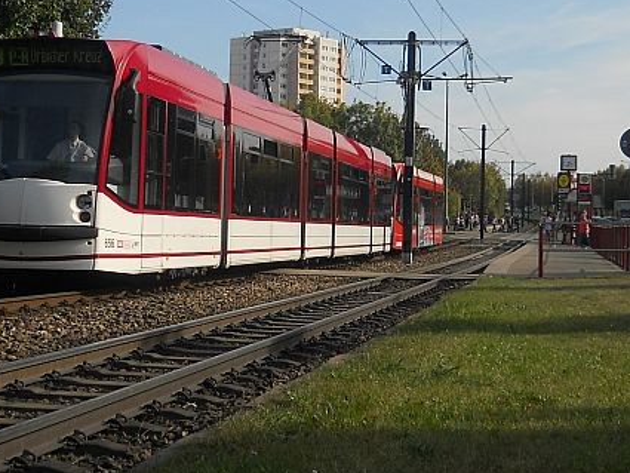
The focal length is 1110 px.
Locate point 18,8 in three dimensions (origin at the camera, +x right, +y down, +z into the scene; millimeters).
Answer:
(-6565, -5051, 24102)

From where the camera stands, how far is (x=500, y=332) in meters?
13.4

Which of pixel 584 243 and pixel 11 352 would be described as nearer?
pixel 11 352

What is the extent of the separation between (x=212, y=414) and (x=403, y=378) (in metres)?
2.07

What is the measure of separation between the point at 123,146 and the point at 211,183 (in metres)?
3.81

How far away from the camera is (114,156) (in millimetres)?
15190

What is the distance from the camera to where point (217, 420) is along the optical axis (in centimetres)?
780

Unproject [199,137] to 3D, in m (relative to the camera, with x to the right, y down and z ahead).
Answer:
(-1.93, -1.65, 18.37)

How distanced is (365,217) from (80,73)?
1953 cm

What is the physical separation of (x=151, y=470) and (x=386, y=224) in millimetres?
31982

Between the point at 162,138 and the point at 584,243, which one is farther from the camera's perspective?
the point at 584,243

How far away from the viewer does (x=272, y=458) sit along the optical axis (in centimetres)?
629

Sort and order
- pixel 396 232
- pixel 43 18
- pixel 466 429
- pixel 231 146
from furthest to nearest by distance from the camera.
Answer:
1. pixel 396 232
2. pixel 43 18
3. pixel 231 146
4. pixel 466 429

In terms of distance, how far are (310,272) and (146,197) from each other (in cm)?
1233

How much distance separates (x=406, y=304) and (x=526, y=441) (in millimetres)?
12091

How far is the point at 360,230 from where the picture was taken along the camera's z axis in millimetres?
33321

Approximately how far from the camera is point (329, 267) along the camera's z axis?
32178 mm

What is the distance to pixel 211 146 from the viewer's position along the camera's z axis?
19054 mm

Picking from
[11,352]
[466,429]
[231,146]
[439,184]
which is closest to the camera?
[466,429]

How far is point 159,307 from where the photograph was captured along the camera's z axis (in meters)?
15.8

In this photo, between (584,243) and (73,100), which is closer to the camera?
(73,100)

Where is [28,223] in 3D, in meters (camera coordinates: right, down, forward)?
(-3.84, -0.18, 14.77)

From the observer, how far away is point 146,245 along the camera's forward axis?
1628cm
